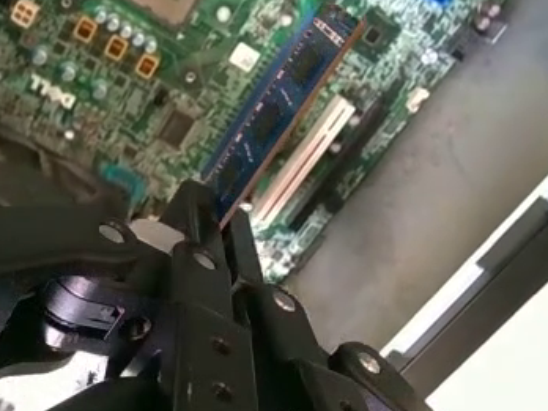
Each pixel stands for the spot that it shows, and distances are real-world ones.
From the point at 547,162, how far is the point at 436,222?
59mm

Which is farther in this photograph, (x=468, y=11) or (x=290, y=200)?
(x=290, y=200)

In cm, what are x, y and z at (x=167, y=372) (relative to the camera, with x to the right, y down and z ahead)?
(-1.5, 2.3, 8.4)

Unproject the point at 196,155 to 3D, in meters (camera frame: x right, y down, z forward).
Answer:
(-0.046, -0.029, 0.363)

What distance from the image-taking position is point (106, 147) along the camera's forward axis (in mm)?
353

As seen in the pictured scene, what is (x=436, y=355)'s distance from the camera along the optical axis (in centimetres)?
24.7

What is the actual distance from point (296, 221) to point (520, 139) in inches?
5.32

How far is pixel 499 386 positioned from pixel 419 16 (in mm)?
294

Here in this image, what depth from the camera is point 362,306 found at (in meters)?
0.33

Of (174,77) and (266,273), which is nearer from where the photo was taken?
(174,77)

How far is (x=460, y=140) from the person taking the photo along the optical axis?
32.6 cm

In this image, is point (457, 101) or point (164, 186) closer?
point (457, 101)

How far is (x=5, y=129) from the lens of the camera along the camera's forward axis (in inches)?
11.44

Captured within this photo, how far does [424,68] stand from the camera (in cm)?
35.8

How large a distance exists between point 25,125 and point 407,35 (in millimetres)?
215

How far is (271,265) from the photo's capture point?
1.319 feet

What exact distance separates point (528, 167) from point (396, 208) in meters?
0.08

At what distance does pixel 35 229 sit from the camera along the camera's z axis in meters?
0.10

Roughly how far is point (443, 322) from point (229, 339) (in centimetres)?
16.6

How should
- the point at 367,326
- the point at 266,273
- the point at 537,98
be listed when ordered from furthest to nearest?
the point at 266,273, the point at 367,326, the point at 537,98

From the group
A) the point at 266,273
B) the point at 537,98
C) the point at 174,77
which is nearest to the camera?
the point at 537,98

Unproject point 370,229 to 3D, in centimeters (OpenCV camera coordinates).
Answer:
(5.2, 1.4, 35.6)

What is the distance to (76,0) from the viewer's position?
1.038 ft
